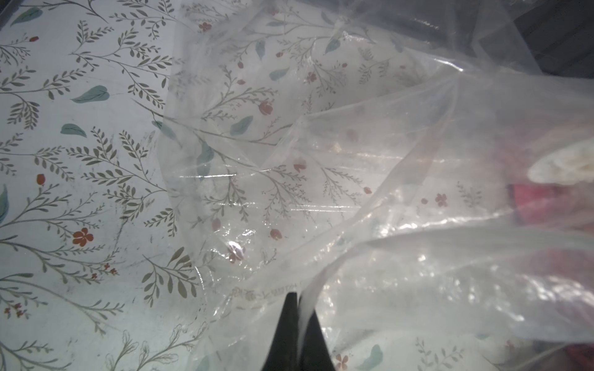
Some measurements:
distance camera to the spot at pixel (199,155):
8.4 inches
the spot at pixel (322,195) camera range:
8.8 inches
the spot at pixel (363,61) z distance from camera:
11.2 inches
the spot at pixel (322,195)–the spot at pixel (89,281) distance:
8.5 inches
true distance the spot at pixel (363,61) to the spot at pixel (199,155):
9.5 inches
